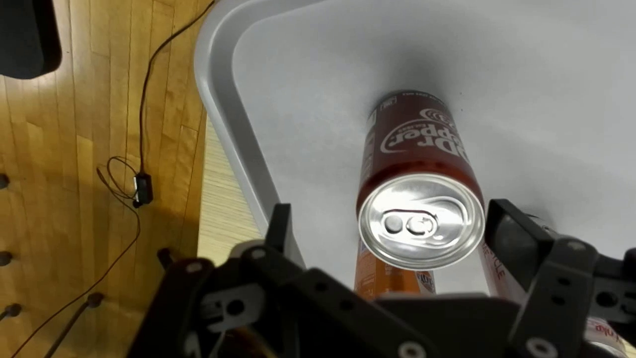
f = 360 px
- Tell me if the point at (43, 282) is beyond 3 m from the camera. True or false?
- False.
- I want to know how far the point at (364, 335) is from the camera. Give it in meters.
- 0.074 m.
- What's the spatial distance between the point at (364, 335) and the point at (353, 319) in meters?
- 0.007 m.
- what is distance of the point at (187, 217) to the camera
Give it in meters.
- 1.290 m.
- Tell me the distance from the camera to the point at (385, 230). Give it in meters.
- 0.161 m.
